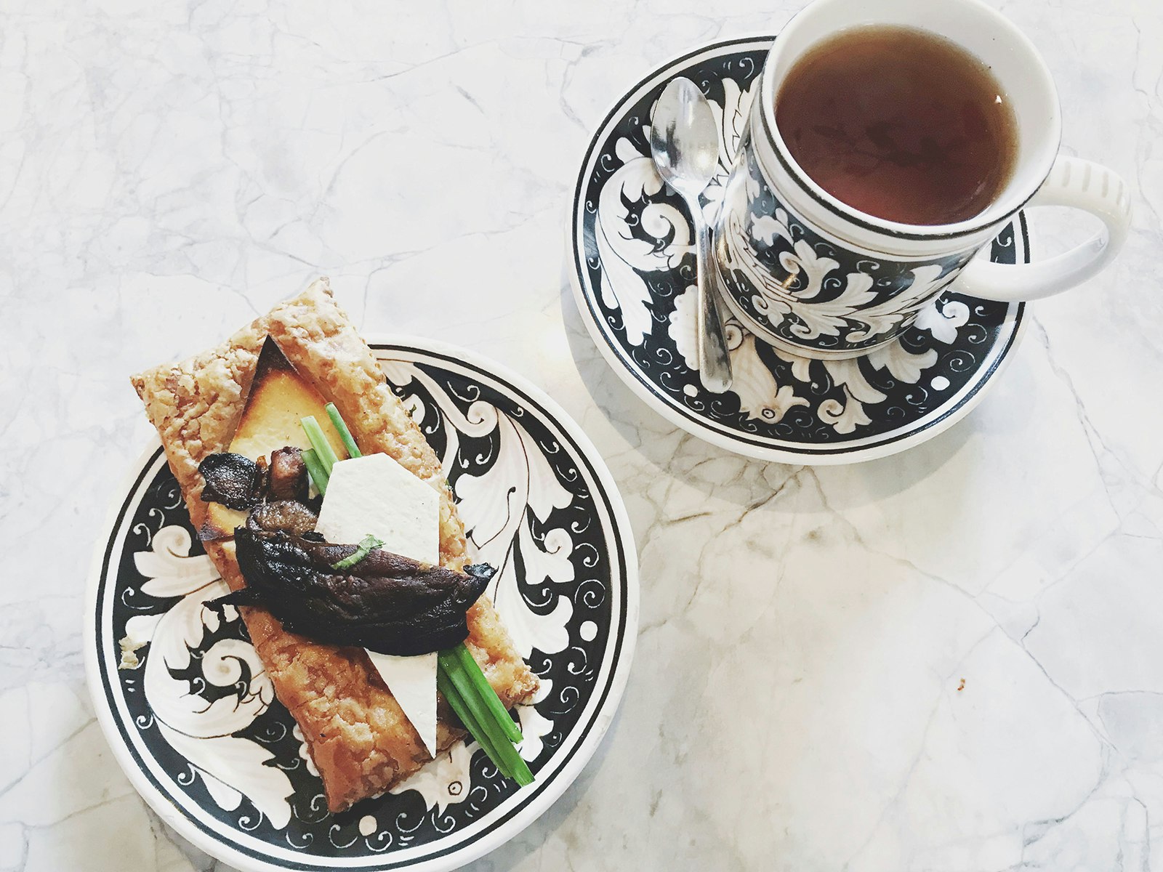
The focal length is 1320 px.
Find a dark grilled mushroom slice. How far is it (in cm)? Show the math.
Position in the image: (356, 593)
Endpoints: (240, 567), (463, 614)
Span in the image = √((463 − 240)² + (614 − 567)²) = 228 px
True span ≈ 7.7 cm
Distance from the camera = focal length × true span / span in the image = 1320 × 7.7 / 228 = 44.6 cm
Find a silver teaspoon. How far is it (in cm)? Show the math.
Position in the image: (690, 179)
Endpoints: (676, 79), (718, 391)
Span in the image = √((718 − 676)² + (391 − 79)²) = 315 px
True span ≈ 11.8 cm
Distance from the camera = focal length × true span / span in the image = 1320 × 11.8 / 315 = 49.4 cm
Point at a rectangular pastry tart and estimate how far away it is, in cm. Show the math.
Position in the image: (267, 424)
Endpoints: (249, 325), (407, 772)
Span in the image = √((407 − 249)² + (772 − 325)²) = 474 px
True span ≈ 16.6 cm
Distance from the camera = focal length × true span / span in the image = 1320 × 16.6 / 474 = 46.2 cm
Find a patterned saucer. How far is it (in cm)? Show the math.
Position in the image: (765, 376)
Endpoints: (581, 177), (940, 432)
Span in the image = √((940 − 581)² + (432 − 177)²) = 440 px
True span ≈ 16.2 cm
Distance from the camera = focal length × true span / span in the image = 1320 × 16.2 / 440 = 48.6 cm
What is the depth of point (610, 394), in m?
0.526
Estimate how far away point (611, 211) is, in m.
0.493
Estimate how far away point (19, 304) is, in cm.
52.8
